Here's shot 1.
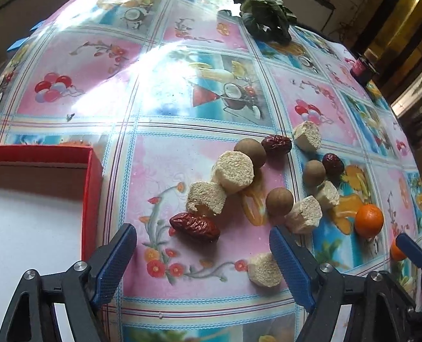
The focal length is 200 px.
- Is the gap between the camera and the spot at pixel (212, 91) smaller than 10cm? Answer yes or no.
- No.
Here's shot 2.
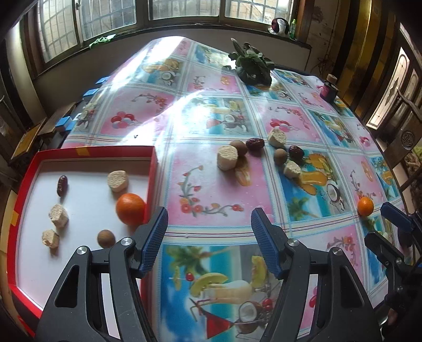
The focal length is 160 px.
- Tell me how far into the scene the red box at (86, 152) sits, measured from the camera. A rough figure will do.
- That's 19cm.
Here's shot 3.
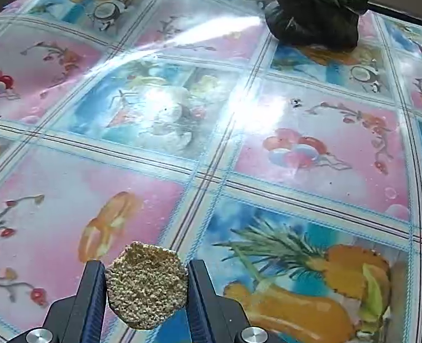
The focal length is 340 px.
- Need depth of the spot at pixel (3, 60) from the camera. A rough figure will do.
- It's 31cm away.
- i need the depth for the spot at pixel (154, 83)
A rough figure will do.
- It's 30cm away.
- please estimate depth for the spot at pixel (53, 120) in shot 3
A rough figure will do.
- Somewhere near 26cm.
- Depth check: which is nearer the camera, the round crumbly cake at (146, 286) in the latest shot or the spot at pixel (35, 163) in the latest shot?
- The nearer one is the round crumbly cake at (146, 286) in the latest shot.
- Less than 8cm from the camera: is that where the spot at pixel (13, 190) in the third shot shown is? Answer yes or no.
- No.
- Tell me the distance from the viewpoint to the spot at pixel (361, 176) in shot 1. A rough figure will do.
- It's 19cm away.
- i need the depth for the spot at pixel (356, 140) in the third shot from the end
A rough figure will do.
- Close to 22cm.
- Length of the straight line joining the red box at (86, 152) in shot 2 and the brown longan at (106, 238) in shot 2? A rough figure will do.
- Approximately 14cm.
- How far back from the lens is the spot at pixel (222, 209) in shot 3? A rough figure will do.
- 20cm from the camera.
